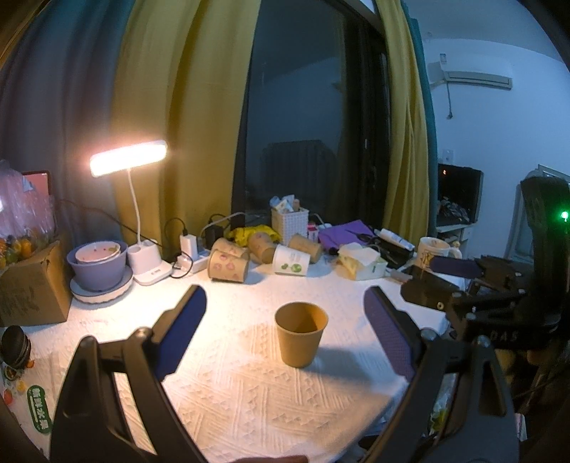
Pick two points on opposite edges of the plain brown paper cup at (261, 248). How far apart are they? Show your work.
Real size ≈ 6.4 cm
Endpoints: (254, 255), (271, 240)
Size in the image = √((271 - 254)² + (255 - 240)²) = 23 px
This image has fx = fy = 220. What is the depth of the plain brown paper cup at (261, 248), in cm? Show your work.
Depth = focal length × real size / size in the image = 220 × 6.4 / 23 = 61.2 cm
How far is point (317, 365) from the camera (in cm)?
27.1
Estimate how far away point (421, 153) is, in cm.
103.6
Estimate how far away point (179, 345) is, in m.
0.080
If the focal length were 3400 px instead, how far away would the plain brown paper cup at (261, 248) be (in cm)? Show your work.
Depth = focal length × real size / size in the image = 3400 × 6.4 / 23 = 946.1 cm
